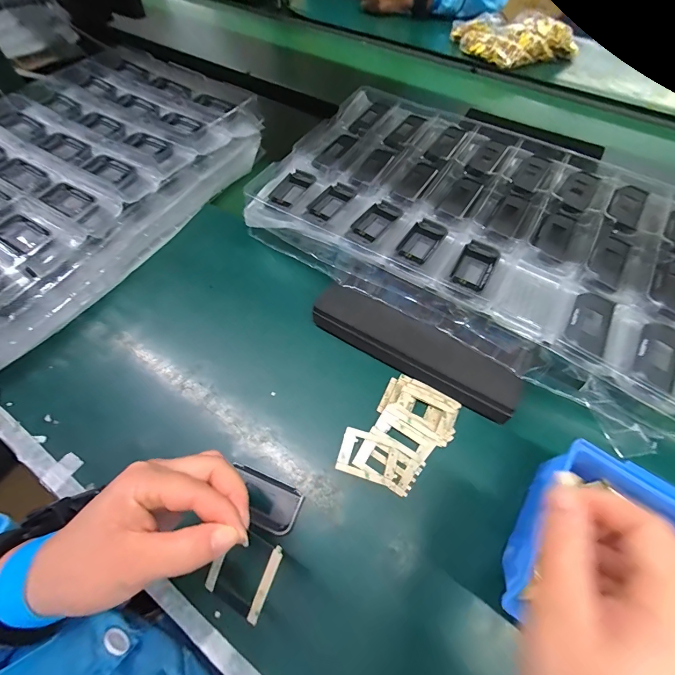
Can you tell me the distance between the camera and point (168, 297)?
1.406ft

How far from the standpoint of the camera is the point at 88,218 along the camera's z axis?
378 mm

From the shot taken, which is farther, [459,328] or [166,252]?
[166,252]

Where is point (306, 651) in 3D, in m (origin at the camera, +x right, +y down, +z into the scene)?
(-0.024, 0.243, 0.278)

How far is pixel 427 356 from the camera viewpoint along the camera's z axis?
35.2 cm

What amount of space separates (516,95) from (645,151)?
296 millimetres

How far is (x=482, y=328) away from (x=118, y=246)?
43.2 cm

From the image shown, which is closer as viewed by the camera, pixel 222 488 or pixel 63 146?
pixel 222 488

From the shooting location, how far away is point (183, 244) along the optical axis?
0.461 metres

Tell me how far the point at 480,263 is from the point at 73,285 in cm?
45.6

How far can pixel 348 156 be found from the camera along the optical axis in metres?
0.456

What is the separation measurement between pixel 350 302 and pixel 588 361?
0.232 metres

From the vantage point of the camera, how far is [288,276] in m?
0.427

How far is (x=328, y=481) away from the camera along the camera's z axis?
1.051 feet

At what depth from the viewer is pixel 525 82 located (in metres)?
0.746

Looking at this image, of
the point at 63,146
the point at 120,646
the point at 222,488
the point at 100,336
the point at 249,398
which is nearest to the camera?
the point at 222,488

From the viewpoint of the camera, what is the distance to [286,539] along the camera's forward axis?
299 mm

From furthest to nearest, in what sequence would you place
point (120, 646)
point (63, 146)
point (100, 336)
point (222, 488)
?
point (63, 146), point (100, 336), point (120, 646), point (222, 488)

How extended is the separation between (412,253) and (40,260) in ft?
1.300

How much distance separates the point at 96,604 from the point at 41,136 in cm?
56.6

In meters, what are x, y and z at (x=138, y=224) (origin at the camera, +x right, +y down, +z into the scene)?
(-0.248, -0.141, 0.422)

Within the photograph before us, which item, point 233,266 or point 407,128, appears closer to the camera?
point 233,266

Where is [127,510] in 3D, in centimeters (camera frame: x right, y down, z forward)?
(-11.8, 9.7, 19.7)
